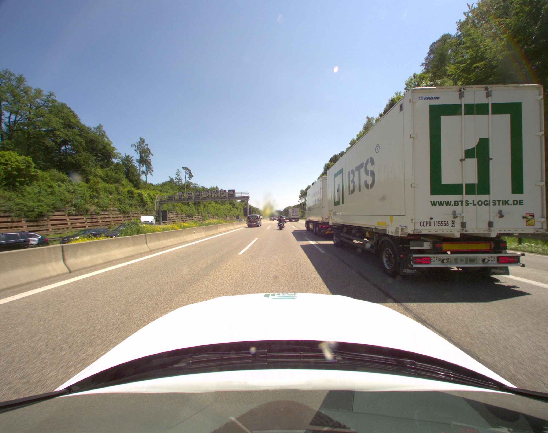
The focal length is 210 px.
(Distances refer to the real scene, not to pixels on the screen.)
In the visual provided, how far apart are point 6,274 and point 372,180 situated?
30.0 feet

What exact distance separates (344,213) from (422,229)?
4.59 meters

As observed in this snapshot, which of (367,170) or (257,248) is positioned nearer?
(367,170)

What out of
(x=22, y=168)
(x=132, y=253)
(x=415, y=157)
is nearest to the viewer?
(x=415, y=157)

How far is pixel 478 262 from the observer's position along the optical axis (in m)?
3.80

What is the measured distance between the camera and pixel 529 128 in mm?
3530

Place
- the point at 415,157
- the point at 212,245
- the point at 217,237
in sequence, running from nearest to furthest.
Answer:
the point at 415,157 < the point at 212,245 < the point at 217,237

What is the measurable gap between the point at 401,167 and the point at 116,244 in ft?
31.6

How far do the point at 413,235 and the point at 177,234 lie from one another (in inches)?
470

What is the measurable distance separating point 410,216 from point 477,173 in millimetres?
1215

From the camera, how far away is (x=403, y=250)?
445cm

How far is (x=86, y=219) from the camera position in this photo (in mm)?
30883

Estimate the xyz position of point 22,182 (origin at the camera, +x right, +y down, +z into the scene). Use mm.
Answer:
(-30086, -3786, 24182)

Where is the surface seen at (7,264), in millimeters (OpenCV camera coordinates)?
(-6112, 1104, 4641)

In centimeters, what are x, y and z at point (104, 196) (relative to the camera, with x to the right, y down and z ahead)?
(-2991, -315, 3533)

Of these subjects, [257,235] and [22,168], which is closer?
[257,235]

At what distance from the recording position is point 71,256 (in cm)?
605

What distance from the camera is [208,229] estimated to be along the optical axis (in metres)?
17.4

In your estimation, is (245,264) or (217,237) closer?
(245,264)

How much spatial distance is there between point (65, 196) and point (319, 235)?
35228 millimetres

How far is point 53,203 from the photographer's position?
26642 mm

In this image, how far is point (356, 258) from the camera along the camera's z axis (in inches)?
285

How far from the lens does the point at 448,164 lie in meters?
3.53
